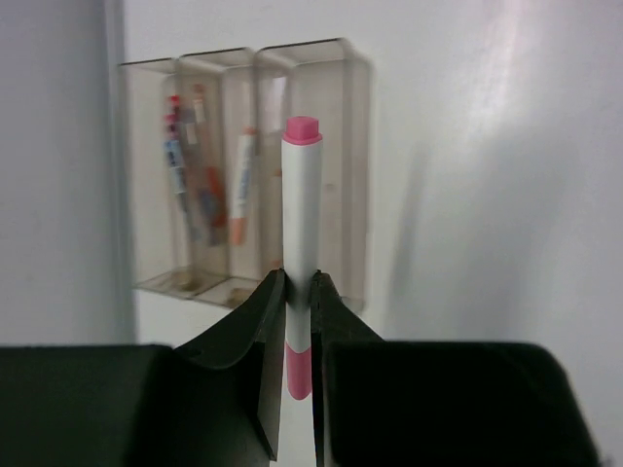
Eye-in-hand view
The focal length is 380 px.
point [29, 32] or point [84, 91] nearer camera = point [29, 32]
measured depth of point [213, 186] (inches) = 16.0
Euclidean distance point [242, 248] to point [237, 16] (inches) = 9.1
